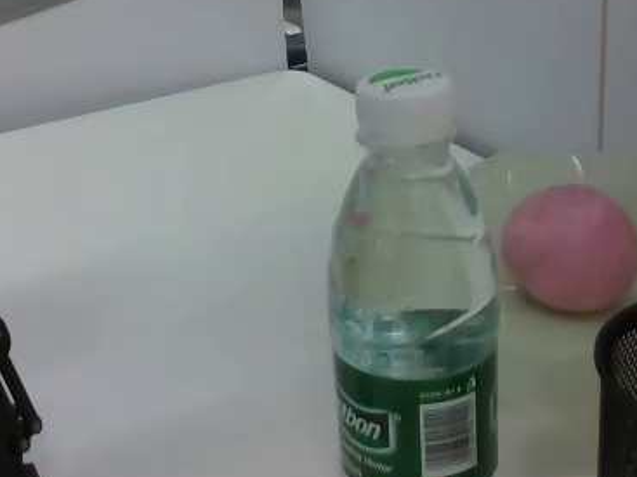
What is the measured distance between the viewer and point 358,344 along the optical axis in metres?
0.362

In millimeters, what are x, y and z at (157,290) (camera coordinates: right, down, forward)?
(-92, 30, 601)

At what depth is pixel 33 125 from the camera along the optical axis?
86.8cm

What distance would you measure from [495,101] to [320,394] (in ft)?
1.010

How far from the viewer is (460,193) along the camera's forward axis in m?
0.351

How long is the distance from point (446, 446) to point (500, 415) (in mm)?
110

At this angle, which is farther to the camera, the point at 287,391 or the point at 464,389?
the point at 287,391

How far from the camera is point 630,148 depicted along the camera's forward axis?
617 millimetres

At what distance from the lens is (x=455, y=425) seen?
368 millimetres

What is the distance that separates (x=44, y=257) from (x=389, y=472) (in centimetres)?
34.1

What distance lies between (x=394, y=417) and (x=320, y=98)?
0.549m

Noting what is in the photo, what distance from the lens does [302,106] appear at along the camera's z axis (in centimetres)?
86.9

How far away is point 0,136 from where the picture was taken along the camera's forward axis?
2.789 feet

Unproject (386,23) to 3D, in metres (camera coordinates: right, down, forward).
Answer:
(0.054, -0.170, 0.827)

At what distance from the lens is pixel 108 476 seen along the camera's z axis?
45.5 centimetres

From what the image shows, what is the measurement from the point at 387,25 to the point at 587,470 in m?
0.471

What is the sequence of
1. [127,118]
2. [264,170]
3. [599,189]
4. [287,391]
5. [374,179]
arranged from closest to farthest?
[374,179] < [287,391] < [599,189] < [264,170] < [127,118]

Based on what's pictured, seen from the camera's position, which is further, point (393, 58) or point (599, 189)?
point (393, 58)

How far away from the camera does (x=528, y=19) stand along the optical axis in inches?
26.23

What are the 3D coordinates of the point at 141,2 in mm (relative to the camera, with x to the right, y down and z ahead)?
(-152, -202, 891)

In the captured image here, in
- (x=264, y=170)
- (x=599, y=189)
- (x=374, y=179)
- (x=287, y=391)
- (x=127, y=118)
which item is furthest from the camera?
(x=127, y=118)

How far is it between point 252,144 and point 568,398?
0.385 m

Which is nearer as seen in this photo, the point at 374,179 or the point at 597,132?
the point at 374,179
